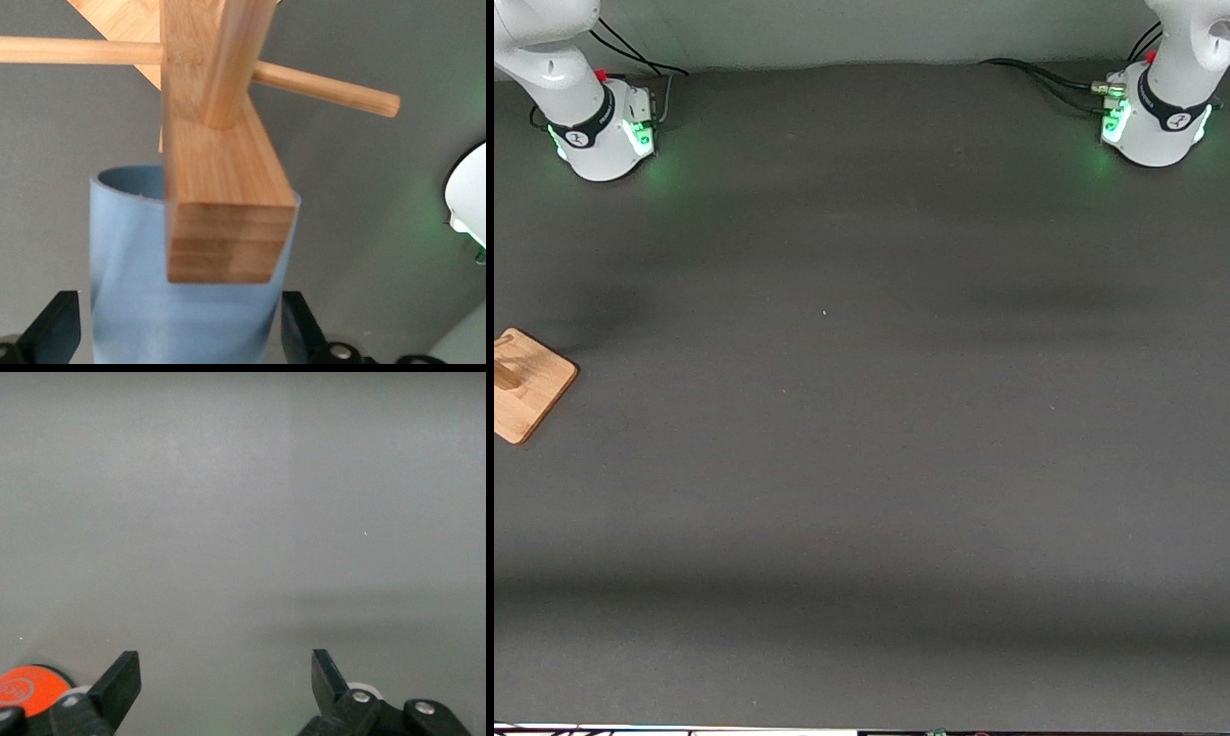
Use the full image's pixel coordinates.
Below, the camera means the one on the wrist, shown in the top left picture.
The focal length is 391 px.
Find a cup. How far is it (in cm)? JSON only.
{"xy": [174, 331], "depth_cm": 12.2}
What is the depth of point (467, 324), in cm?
71.4
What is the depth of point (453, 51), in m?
0.423
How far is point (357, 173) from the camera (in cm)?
50.9
